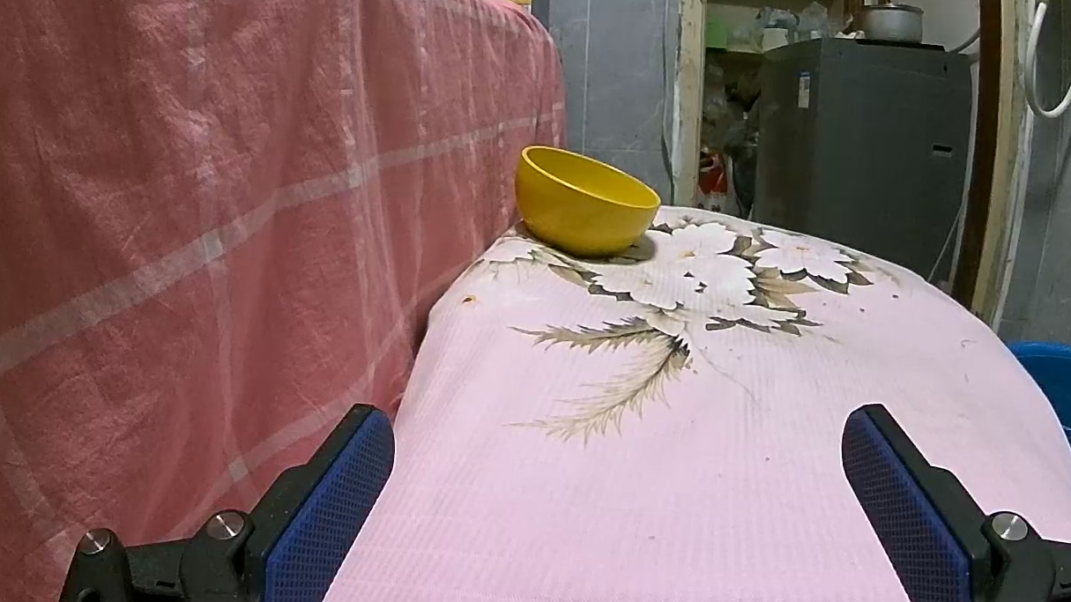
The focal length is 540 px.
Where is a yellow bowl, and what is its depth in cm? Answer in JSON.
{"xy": [585, 202], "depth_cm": 44.9}
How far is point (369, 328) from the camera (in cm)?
27.3
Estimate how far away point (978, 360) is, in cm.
34.7
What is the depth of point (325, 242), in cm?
23.2
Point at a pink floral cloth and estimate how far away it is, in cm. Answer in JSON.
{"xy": [698, 456], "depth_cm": 23.5}
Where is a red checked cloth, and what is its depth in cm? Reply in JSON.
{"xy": [169, 156], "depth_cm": 12.8}
